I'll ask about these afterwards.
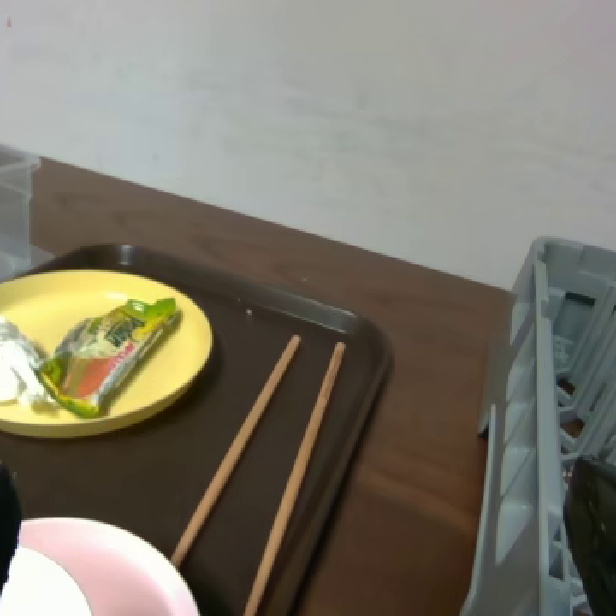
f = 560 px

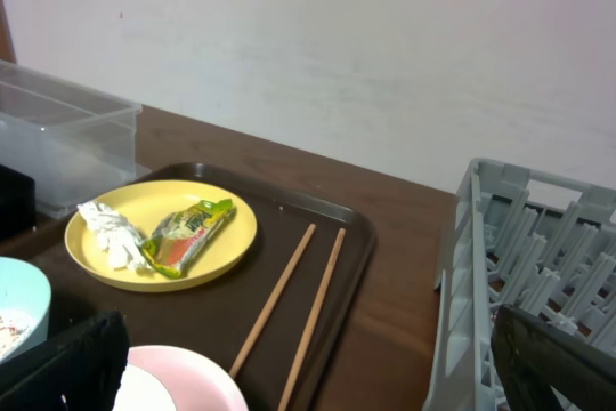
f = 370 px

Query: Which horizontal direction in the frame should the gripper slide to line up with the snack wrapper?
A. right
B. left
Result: B
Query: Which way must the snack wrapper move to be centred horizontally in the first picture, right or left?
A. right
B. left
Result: A
